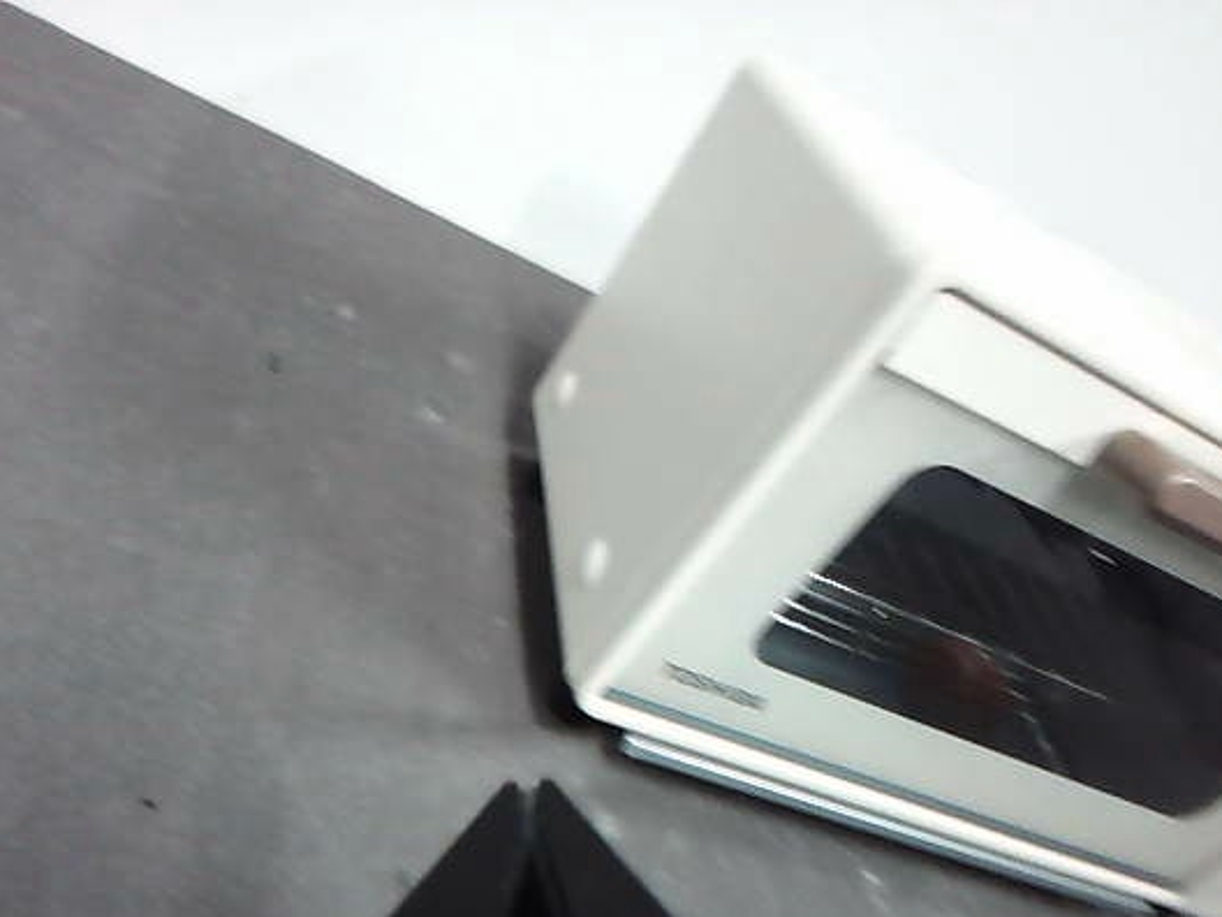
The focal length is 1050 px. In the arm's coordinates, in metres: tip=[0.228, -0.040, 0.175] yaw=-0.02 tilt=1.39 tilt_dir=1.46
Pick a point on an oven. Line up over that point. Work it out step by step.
Oven: at (864, 461)
Where the gripper would land: below the image
Gap right in the image ≈ 0.102 m
Gap up in the image ≈ 0.176 m
Image right, in the arm's axes = (cos(yaw), sin(yaw)) = (cos(-0.02), sin(-0.02)) = (1.000, -0.020)
Image up, in the arm's axes = (-sin(yaw), cos(yaw)) = (0.020, 1.000)
Move = gap right · image right + gap up · image up = 0.102 · (1.000, -0.020) + 0.176 · (0.020, 1.000) = (0.106, 0.174) m
Goal = tip + move = (0.228, -0.040) + (0.106, 0.174) = (0.334, 0.134) m
Distance to move = √(0.106² + 0.174²) = 0.204 m
Lined up before moving (within 0.02 m)? 0.204 ≥ 0.02, so no
